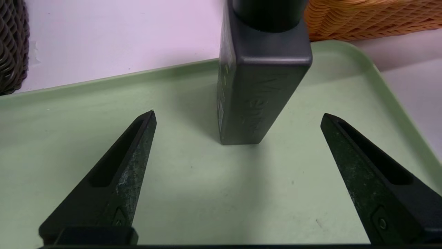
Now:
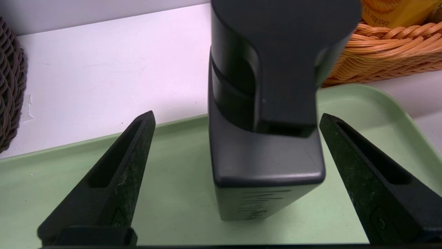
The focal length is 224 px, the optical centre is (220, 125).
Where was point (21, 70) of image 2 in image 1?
[24, 17]
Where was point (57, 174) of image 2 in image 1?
[72, 109]
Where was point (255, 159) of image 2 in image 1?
[264, 47]
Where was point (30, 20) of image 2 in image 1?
out of view
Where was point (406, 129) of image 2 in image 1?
[372, 78]
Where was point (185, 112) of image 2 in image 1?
[187, 60]
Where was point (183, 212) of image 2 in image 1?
[189, 139]
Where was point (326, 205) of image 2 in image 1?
[306, 134]
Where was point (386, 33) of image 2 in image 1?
out of view
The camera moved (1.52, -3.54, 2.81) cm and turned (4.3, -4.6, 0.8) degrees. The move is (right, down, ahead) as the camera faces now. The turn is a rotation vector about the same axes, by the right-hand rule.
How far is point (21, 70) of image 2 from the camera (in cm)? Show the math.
Match in image 1: (24, 17)
Lens distortion: small
Corrected for the turn = (24, 17) rotated by (-4.3, 4.6, -0.8) degrees = (58, 45)
Disparity in x = 58 - 21 = 37 px
Pixels from centre = 58 - 220 = -162 px
Depth = (focal length * move right - pixels from centre * move ahead) / disparity = (224 * 1.52 - (-162) * 2.81) / 37 = (340.48 - (-455.22)) / 37 = 795.7 / 37 = 21.5 cm
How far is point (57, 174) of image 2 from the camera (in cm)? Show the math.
Match in image 1: (72, 109)
Lens distortion: small
Corrected for the turn = (72, 109) rotated by (-4.3, 4.6, -0.8) degrees = (97, 128)
Disparity in y = 128 - 174 = -46 px
Pixels from centre = 128 - 125 = 3 px
Depth = (focal length * move down - pixels from centre * move ahead) / disparity = (224 * (-3.54) - 3 * 2.81) / (-46) = (-792.96 - 8.43) / (-46) = -801.39 / (-46) = 17.4 cm
